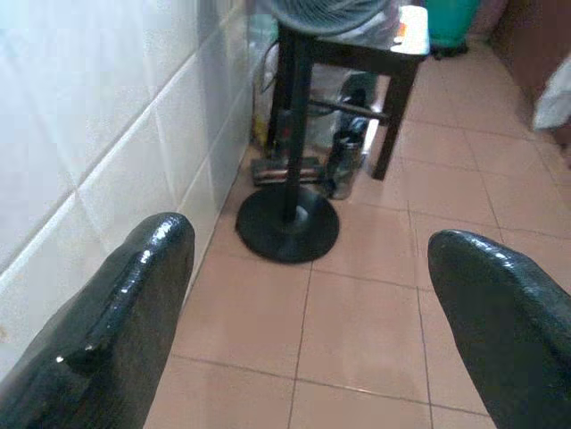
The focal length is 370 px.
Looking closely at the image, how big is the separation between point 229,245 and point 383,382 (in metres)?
0.49

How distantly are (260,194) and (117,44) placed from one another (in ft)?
2.21

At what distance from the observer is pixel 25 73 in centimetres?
29.3

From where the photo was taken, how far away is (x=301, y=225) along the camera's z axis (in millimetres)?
992

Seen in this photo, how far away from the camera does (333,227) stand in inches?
39.32

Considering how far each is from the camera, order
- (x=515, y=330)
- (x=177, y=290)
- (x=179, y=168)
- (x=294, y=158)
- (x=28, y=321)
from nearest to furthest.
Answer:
1. (x=515, y=330)
2. (x=177, y=290)
3. (x=28, y=321)
4. (x=179, y=168)
5. (x=294, y=158)

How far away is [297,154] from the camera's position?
85.0 cm

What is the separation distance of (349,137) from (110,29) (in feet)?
2.38

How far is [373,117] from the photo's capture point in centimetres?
104.2

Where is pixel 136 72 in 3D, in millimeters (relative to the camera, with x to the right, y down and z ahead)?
(-196, -177, 457)

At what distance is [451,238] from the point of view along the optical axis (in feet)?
0.31

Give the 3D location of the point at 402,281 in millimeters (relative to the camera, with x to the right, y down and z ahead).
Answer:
(286, 178, 934)

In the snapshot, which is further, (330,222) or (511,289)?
(330,222)

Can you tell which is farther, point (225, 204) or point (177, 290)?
point (225, 204)

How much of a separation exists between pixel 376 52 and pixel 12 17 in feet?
2.64

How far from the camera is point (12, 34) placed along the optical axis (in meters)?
0.28

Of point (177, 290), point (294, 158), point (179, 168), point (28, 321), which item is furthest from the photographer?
point (294, 158)

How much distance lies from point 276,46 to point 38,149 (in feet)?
2.65

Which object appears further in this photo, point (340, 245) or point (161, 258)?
point (340, 245)

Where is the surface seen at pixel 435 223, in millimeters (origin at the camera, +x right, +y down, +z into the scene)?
(428, 34, 1080)

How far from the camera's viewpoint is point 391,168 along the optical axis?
4.064ft

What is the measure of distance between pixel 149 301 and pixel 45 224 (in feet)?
1.14

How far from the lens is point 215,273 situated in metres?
0.90
